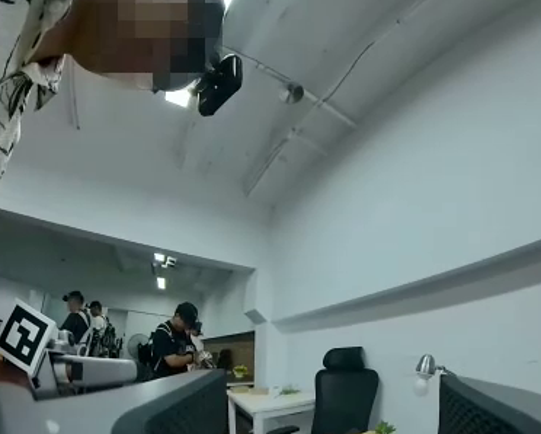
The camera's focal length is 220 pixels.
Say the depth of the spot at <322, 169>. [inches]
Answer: roughly 89.4 inches
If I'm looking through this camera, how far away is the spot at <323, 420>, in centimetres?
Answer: roughly 104.1 centimetres
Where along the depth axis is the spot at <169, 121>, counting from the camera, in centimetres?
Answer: roughly 247.7 centimetres
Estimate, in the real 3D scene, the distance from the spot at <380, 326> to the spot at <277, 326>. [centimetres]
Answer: roughly 142.0 centimetres
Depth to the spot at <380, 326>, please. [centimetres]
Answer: roughly 117.5 centimetres
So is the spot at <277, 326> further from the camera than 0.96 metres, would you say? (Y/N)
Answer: Y
